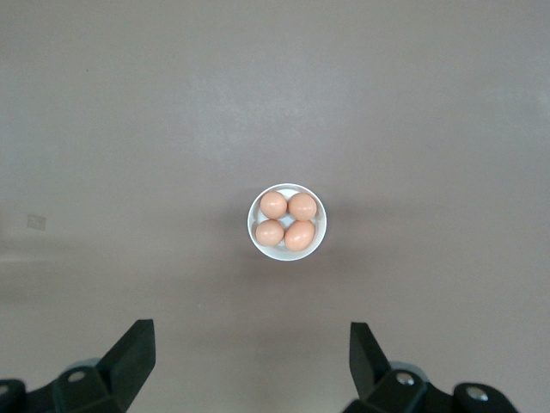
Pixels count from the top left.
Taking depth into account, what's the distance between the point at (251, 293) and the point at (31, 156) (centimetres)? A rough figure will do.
I get 42 centimeters.
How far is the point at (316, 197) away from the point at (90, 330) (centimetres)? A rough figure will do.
~46 centimeters
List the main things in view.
bowl, eggs, gripper fingers, plain surface
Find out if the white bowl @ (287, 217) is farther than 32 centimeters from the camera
yes
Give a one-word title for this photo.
Eggs
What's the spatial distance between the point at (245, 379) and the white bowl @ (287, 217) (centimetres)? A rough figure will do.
About 31 centimeters, straight-line.
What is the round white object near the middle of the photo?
a small bowl
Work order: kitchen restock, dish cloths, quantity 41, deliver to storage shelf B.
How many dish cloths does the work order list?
41 dish cloths
